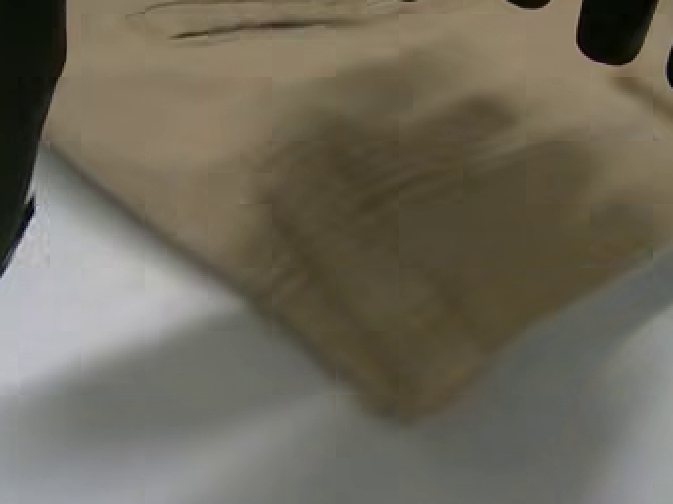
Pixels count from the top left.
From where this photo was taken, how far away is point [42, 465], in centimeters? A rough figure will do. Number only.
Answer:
13
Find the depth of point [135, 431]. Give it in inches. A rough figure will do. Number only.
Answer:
6
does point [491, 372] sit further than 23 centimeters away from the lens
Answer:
No
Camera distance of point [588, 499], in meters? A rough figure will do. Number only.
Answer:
0.15
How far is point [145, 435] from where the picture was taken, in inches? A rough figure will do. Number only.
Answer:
6
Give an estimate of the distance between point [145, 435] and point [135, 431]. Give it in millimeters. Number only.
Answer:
2
